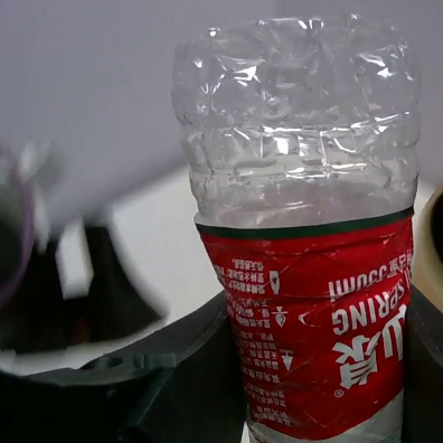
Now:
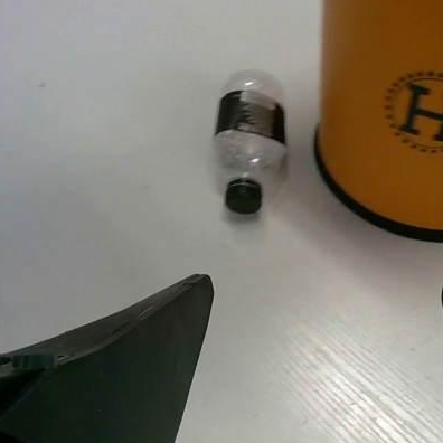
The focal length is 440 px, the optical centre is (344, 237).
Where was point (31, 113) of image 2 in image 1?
hidden
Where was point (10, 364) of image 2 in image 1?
on the gripper
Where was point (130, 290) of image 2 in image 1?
out of view
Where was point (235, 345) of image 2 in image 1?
out of view
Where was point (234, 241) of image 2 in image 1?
out of view
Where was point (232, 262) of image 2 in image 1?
out of view
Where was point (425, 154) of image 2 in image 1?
out of view
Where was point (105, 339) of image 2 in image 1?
on the gripper
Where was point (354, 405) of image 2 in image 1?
out of view
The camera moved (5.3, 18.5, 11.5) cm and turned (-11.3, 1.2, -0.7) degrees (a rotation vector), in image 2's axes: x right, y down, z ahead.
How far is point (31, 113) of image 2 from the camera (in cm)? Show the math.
In image 1: hidden, so can't triangulate
Depth ≈ 44.9 cm
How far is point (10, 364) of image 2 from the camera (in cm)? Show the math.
In image 1: it moves with the camera, so can't triangulate
Depth ≈ 7.4 cm
